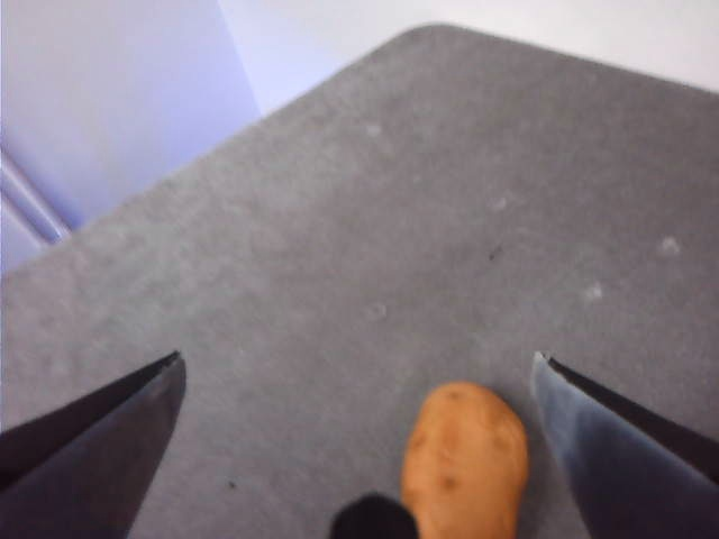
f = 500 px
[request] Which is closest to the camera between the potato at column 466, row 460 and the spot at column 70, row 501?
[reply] Of the two, the potato at column 466, row 460 and the spot at column 70, row 501, the one nearest the camera is the spot at column 70, row 501.
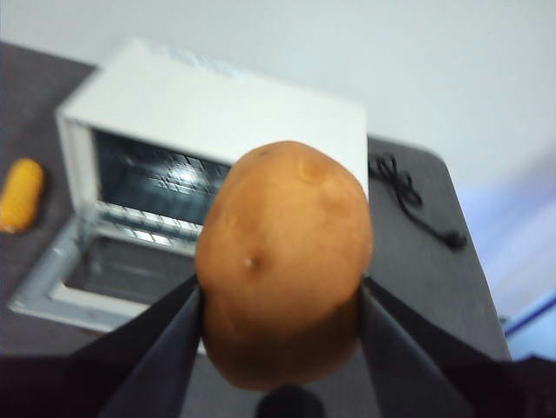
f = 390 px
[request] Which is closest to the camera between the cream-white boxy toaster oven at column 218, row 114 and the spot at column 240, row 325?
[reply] Of the two, the cream-white boxy toaster oven at column 218, row 114 and the spot at column 240, row 325, the one nearest the camera is the spot at column 240, row 325.
